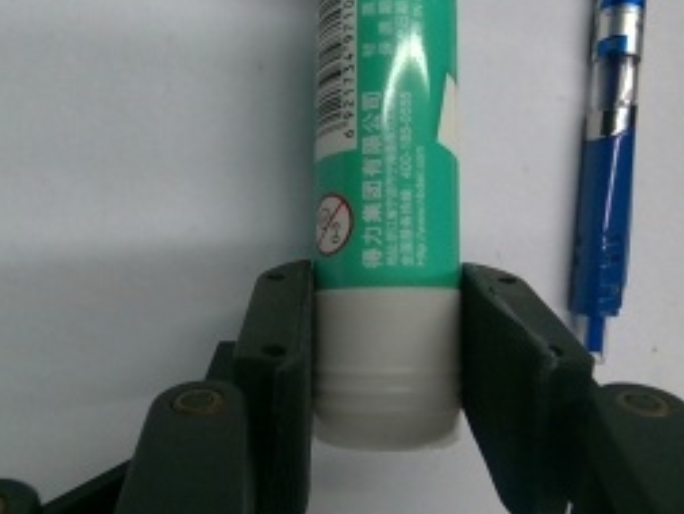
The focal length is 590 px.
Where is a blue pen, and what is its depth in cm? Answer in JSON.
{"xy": [617, 104], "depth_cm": 14.6}
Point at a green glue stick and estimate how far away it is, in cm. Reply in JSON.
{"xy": [387, 263], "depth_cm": 9.1}
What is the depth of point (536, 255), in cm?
14.5
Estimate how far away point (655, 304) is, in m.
0.16
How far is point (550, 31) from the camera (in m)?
0.15
